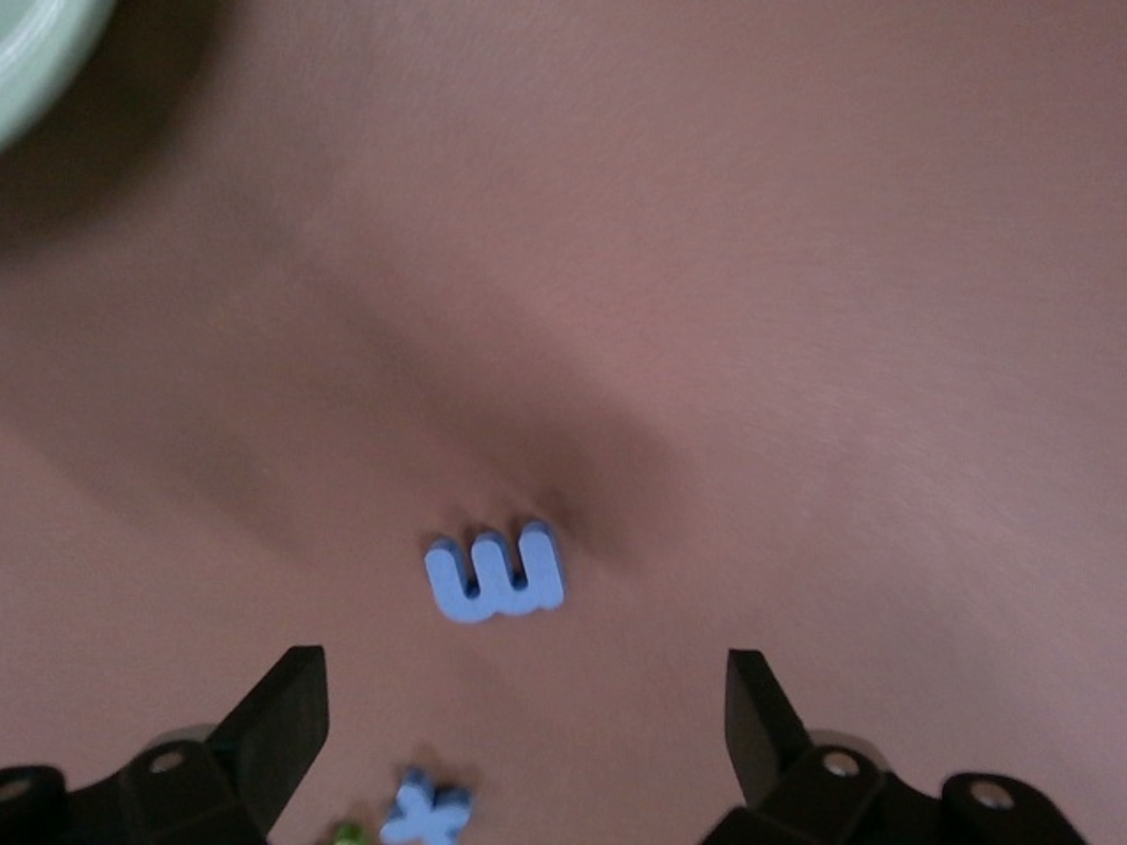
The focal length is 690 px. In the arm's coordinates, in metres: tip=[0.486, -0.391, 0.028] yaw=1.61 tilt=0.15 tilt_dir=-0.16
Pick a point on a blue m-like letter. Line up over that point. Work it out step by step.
Blue m-like letter: at (502, 590)
Going straight down, the gripper lands at: (537, 610)
Gap right in the picture ~ -0.009 m
Gap up in the picture ~ 0.009 m
Picture right, in the arm's axes = (cos(yaw), sin(yaw)) = (cos(1.61), sin(1.61)) = (-0.039, 0.999)
Picture up, in the arm's axes = (-sin(yaw), cos(yaw)) = (-0.999, -0.039)
Move = gap right * picture right + gap up * picture up = -0.009 * (-0.039, 0.999) + 0.009 * (-0.999, -0.039) = (-0.009, -0.009) m
Target = tip + move = (0.486, -0.391) + (-0.009, -0.009) = (0.477, -0.400) m
Length of the move = sqrt((-0.009)**2 + (-0.009)**2) = 0.013 m
Lined up already (within 0.02 m)? 0.013 < 0.02, so yes
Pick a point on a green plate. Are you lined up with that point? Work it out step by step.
Green plate: at (48, 36)
Going straight down, the gripper lands at: (537, 610)
Gap right in the picture ~ -0.091 m
Gap up in the picture ~ 0.146 m
Picture right, in the arm's axes = (cos(yaw), sin(yaw)) = (cos(1.61), sin(1.61)) = (-0.039, 0.999)
Picture up, in the arm's axes = (-sin(yaw), cos(yaw)) = (-0.999, -0.039)
Move = gap right * picture right + gap up * picture up = -0.091 * (-0.039, 0.999) + 0.146 * (-0.999, -0.039) = (-0.142, -0.097) m
Target = tip + move = (0.486, -0.391) + (-0.142, -0.097) = (0.344, -0.488) m
Length of the move = sqrt((-0.142)**2 + (-0.097)**2) = 0.172 m
Lined up (within 0.02 m)? 0.172 >= 0.02, so no
